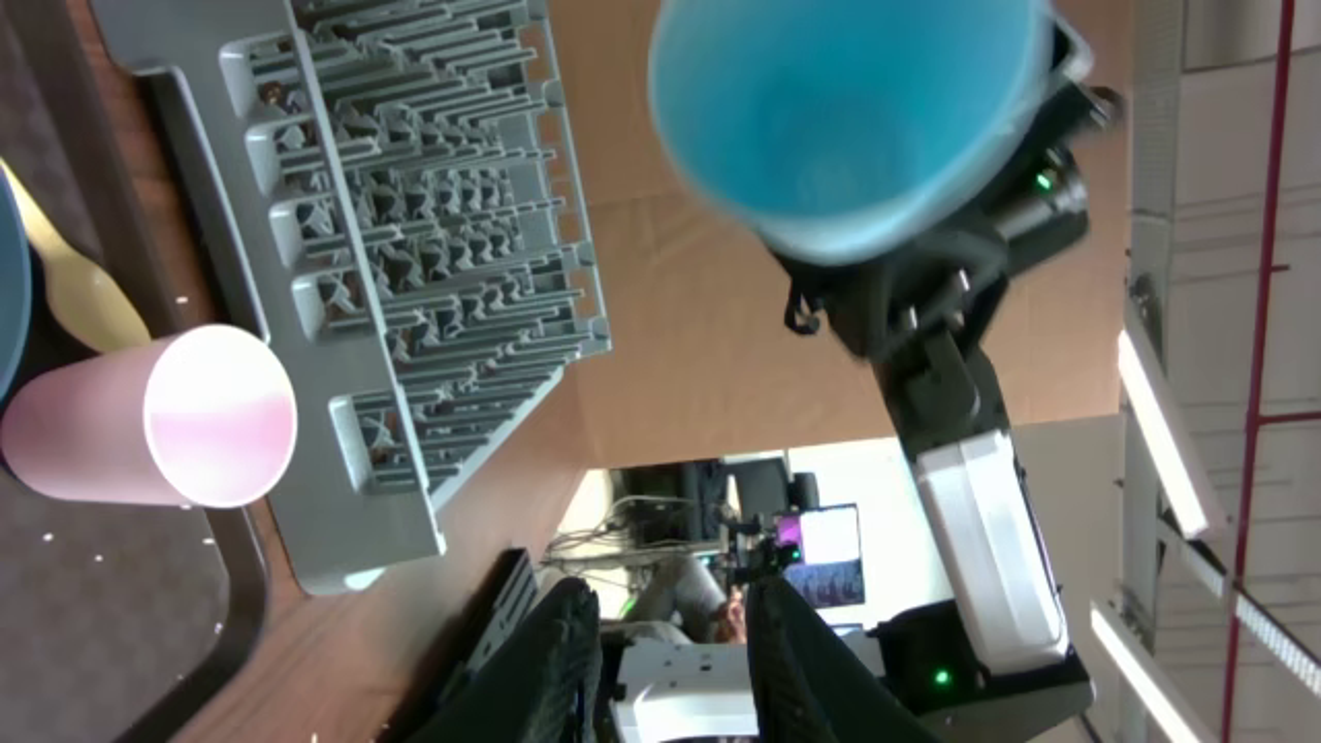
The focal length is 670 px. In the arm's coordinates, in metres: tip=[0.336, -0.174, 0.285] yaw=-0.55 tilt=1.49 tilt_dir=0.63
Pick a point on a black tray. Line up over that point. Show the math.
Black tray: at (131, 580)
Spot straight below the gripper: left of the image
Gap right in the image ≈ 0.149 m
Gap up in the image ≈ 0.094 m
Image right, in the arm's axes = (cos(yaw), sin(yaw)) = (cos(-0.55), sin(-0.55)) = (0.853, -0.523)
Image up, in the arm's axes = (-sin(yaw), cos(yaw)) = (0.523, 0.853)
Move = gap right × image right + gap up × image up = 0.149 × (0.853, -0.523) + 0.094 × (0.523, 0.853) = (0.176, 0.002) m
New position = tip + move = (0.336, -0.174) + (0.176, 0.002) = (0.512, -0.172) m
Length of the move = √(0.176² + 0.002²) = 0.176 m
Lined up to begin with (within 0.02 m)? 0.176 ≥ 0.02, so no
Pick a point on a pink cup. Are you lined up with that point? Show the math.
Pink cup: at (104, 422)
Spot straight below the gripper: left of the image
Gap right in the image ≈ 0.059 m
Gap up in the image ≈ 0.112 m
Image right, in the arm's axes = (cos(yaw), sin(yaw)) = (cos(-0.55), sin(-0.55)) = (0.853, -0.523)
Image up, in the arm's axes = (-sin(yaw), cos(yaw)) = (0.523, 0.853)
Move = gap right × image right + gap up × image up = 0.059 × (0.853, -0.523) + 0.112 × (0.523, 0.853) = (0.109, 0.065) m
New position = tip + move = (0.336, -0.174) + (0.109, 0.065) = (0.445, -0.109) m
Length of the move = √(0.109² + 0.065²) = 0.127 m
Lined up (within 0.02 m)? 0.127 ≥ 0.02, so no
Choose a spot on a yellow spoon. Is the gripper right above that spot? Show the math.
Yellow spoon: at (93, 310)
Spot straight below the gripper: left of the image
Gap right in the image ≈ 0.058 m
Gap up in the image ≈ 0.182 m
Image right, in the arm's axes = (cos(yaw), sin(yaw)) = (cos(-0.55), sin(-0.55)) = (0.853, -0.523)
Image up, in the arm's axes = (-sin(yaw), cos(yaw)) = (0.523, 0.853)
Move = gap right × image right + gap up × image up = 0.058 × (0.853, -0.523) + 0.182 × (0.523, 0.853) = (0.145, 0.125) m
New position = tip + move = (0.336, -0.174) + (0.145, 0.125) = (0.481, -0.049) m
Length of the move = √(0.145² + 0.125²) = 0.191 m
Lined up (within 0.02 m)? 0.191 ≥ 0.02, so no
